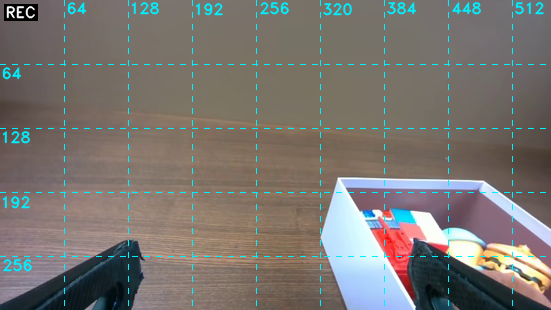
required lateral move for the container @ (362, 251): right
